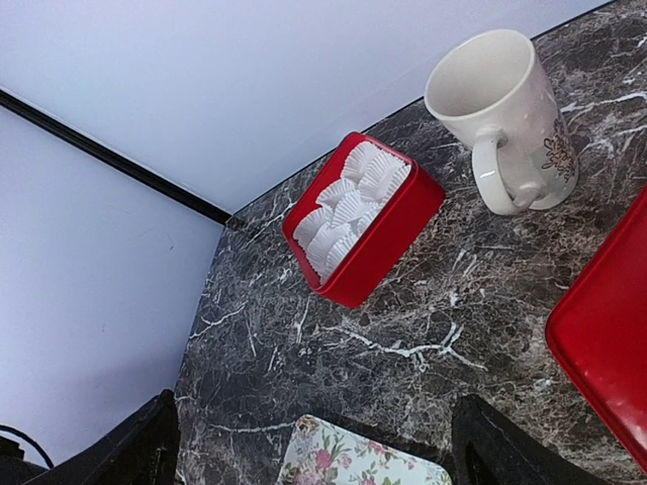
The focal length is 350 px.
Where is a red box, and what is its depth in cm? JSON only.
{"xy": [419, 197], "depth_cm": 35.2}
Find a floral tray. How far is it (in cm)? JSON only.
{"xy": [325, 455], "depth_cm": 32.9}
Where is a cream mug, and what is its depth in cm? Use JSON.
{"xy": [488, 91], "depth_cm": 24.3}
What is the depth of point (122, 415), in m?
0.69
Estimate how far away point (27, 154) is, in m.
0.69
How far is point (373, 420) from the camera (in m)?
0.31
